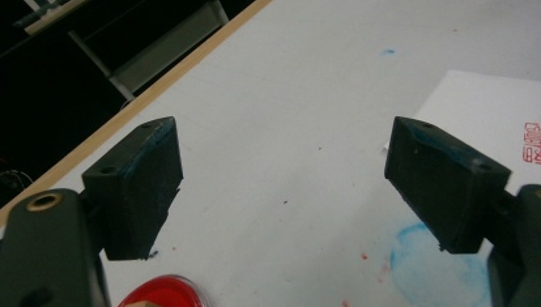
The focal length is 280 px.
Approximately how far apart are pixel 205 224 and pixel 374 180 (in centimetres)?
13.4

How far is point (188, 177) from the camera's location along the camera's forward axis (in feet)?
0.898

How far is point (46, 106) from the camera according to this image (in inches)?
58.43

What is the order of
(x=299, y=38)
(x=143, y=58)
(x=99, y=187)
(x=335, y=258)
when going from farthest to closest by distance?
(x=143, y=58) > (x=299, y=38) > (x=335, y=258) > (x=99, y=187)

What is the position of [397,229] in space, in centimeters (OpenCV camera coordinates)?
(7.7, 4.6, 17.2)

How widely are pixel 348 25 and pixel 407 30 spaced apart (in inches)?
2.92

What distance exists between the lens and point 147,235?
0.080 m

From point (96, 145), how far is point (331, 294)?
0.383 m

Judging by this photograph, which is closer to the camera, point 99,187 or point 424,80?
point 99,187

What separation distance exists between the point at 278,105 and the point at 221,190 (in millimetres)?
107

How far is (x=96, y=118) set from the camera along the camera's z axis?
5.359 feet

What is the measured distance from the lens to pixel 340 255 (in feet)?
0.572

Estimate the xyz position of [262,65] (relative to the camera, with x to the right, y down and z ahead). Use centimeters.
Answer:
(-1.1, -11.0, 35.6)

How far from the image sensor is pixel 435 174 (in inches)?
3.26

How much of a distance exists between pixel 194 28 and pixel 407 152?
179.7cm

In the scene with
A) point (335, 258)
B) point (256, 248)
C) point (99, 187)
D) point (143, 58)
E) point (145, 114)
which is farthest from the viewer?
point (143, 58)

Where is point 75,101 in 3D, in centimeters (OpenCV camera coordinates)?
(-107.5, -28.8, 154.3)

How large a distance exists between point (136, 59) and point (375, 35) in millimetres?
1533

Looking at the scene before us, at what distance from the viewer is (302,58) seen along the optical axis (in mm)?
333

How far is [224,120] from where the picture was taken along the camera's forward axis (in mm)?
312

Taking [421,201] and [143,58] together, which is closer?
[421,201]

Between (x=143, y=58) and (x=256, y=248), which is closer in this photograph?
(x=256, y=248)

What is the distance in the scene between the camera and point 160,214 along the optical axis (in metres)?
0.089
